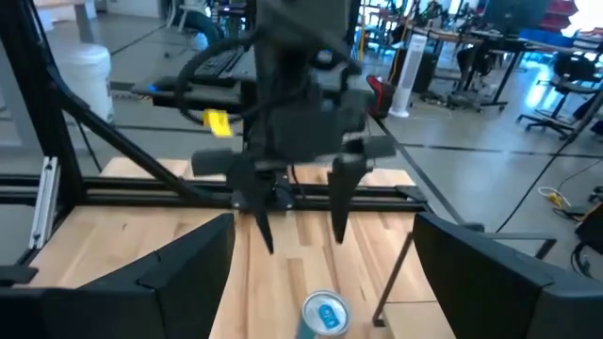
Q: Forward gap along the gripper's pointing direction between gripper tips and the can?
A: 14.5 cm.
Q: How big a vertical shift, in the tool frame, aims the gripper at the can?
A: Down 19.4 cm.
